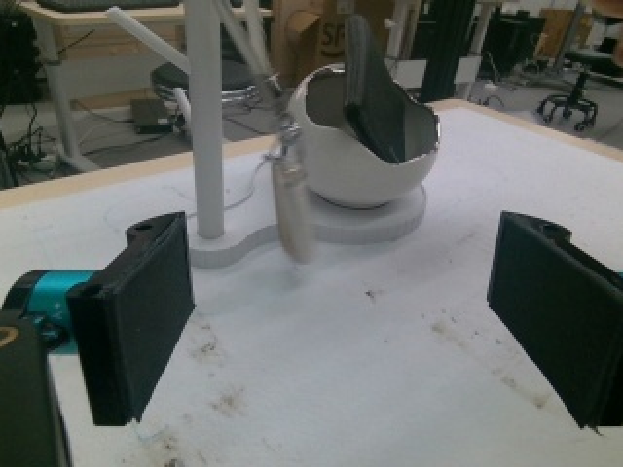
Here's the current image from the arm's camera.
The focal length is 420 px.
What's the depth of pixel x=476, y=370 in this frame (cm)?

25.3

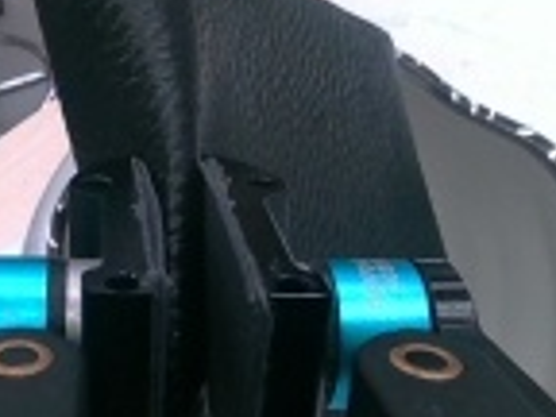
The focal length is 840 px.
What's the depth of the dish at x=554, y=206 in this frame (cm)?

21.1

